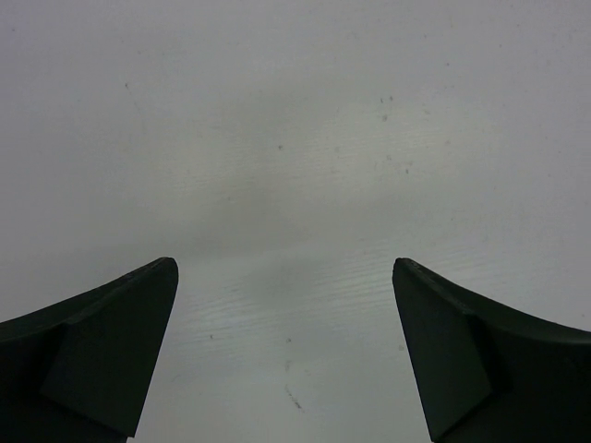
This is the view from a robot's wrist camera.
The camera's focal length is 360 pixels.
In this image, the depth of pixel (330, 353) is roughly 0.292 m.
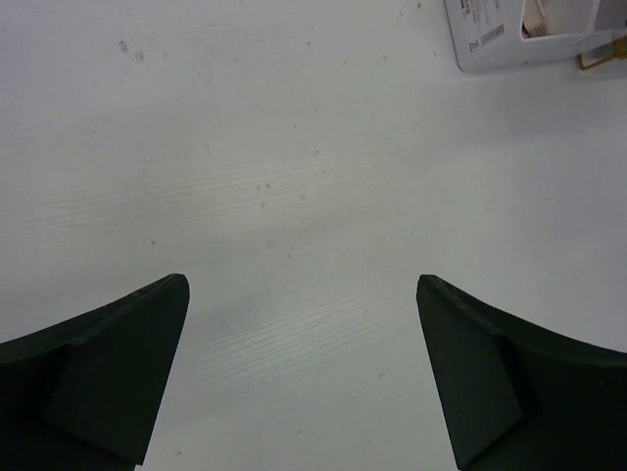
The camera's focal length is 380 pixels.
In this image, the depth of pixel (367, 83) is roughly 0.339 m.
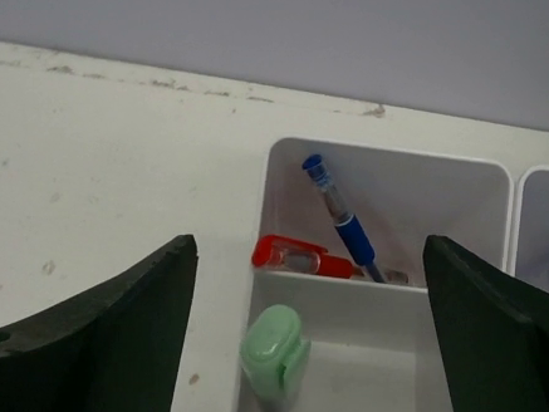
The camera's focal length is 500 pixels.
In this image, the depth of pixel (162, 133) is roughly 0.343 m.
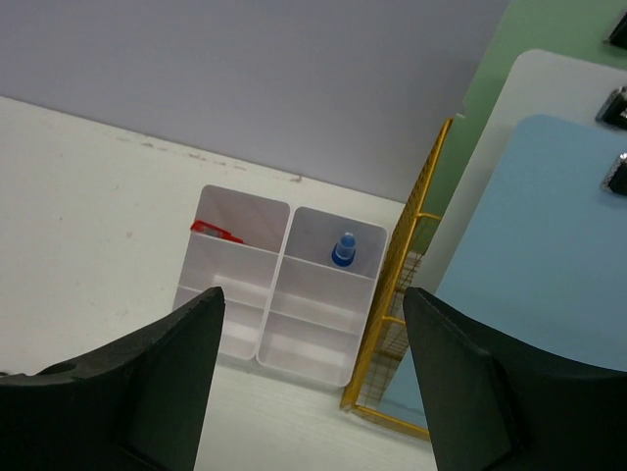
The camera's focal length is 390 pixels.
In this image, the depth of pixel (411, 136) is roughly 0.436 m.
